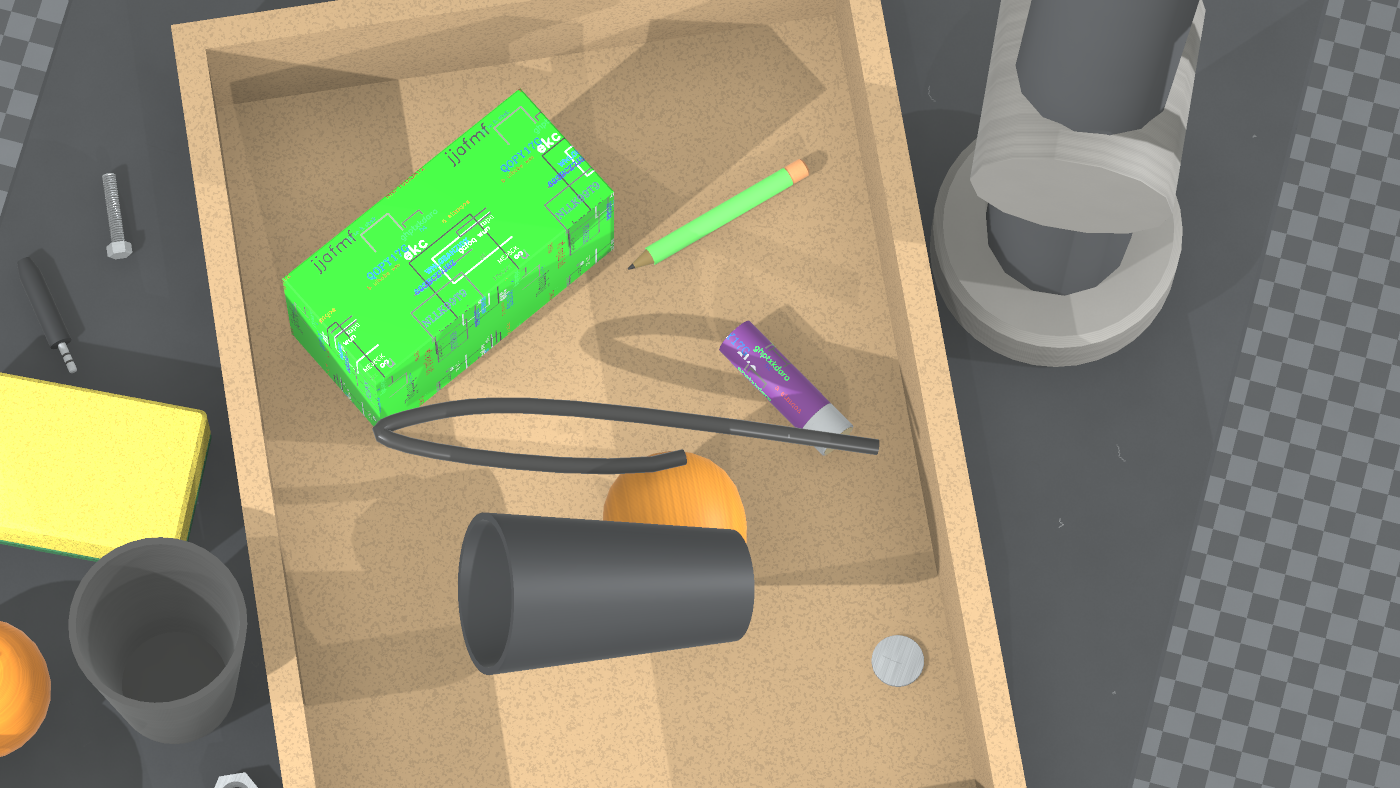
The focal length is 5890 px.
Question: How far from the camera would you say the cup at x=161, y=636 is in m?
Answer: 2.50 meters.

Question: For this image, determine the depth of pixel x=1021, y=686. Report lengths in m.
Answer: 2.50 meters, roughly.

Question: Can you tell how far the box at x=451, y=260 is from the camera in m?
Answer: Roughly 2.47 meters from the viewpoint.

